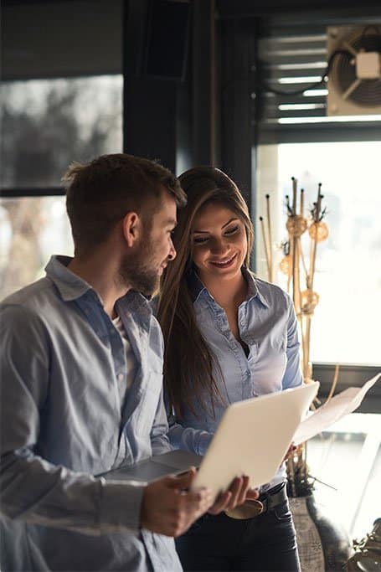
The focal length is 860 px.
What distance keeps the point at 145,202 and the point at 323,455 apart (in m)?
1.85

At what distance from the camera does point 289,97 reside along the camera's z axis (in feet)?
10.9

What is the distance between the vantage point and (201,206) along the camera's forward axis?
7.13 ft

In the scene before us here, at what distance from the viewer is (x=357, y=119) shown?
326 centimetres

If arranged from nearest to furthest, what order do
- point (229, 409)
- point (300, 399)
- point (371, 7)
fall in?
point (229, 409) < point (300, 399) < point (371, 7)

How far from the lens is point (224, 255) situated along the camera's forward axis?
214cm

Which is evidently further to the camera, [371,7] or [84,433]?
[371,7]

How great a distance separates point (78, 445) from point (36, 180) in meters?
2.08

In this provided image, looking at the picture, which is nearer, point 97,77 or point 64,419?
point 64,419

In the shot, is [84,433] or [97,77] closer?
[84,433]

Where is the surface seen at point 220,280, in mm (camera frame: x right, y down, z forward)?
(80, -16, 2275)

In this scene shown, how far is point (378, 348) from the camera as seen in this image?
3.25m

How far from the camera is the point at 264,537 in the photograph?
6.97 feet

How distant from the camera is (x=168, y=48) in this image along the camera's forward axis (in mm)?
3143

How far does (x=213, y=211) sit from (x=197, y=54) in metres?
1.34

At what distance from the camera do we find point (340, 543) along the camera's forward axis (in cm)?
294

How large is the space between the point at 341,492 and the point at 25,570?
1832 millimetres

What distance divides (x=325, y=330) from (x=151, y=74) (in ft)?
3.81

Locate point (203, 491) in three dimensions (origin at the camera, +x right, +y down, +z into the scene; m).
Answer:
(0.02, 0.36, 1.51)

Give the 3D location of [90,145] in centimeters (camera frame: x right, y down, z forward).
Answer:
(-40, -57, 345)

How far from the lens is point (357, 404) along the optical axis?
2105 mm

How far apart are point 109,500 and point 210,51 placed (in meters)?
2.21

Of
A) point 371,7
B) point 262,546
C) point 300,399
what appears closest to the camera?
point 300,399
